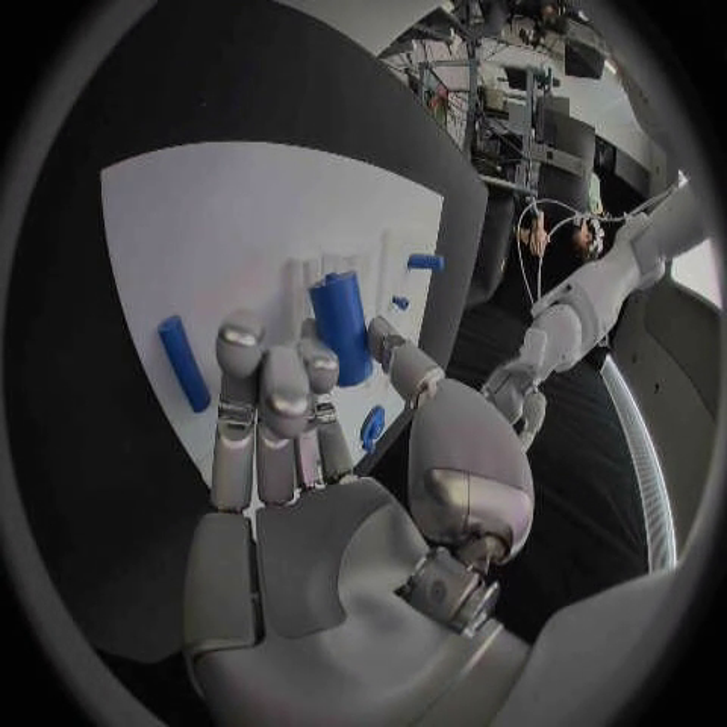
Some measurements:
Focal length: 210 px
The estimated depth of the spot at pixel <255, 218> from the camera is 0.103m.
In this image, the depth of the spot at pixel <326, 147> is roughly 0.118m.
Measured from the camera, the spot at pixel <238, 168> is 0.083m away.
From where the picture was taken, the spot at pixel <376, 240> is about 0.188m away.
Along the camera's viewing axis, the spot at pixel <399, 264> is 0.232m out.
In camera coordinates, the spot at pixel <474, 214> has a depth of 0.421m.
